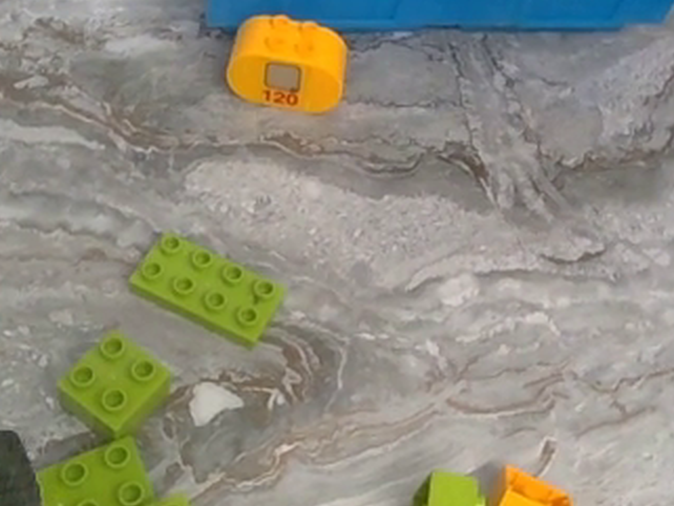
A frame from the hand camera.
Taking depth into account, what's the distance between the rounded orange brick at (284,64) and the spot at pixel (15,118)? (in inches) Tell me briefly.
Roughly 5.5 inches in a straight line.
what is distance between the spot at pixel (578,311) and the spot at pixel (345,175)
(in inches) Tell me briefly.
About 5.6 inches.
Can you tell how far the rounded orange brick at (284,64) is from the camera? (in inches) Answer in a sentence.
It's 17.2 inches away.
